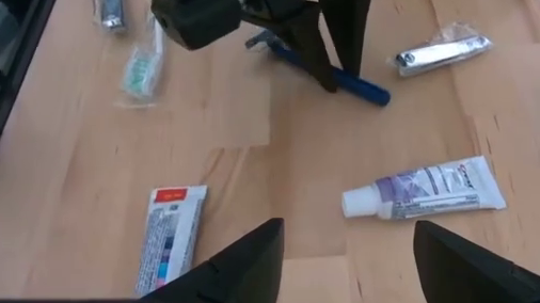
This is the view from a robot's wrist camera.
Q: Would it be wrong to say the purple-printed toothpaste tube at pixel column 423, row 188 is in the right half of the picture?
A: No.
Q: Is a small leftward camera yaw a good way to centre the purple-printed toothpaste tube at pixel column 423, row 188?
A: No.
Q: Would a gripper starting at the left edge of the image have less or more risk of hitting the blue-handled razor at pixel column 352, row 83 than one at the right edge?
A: Less.
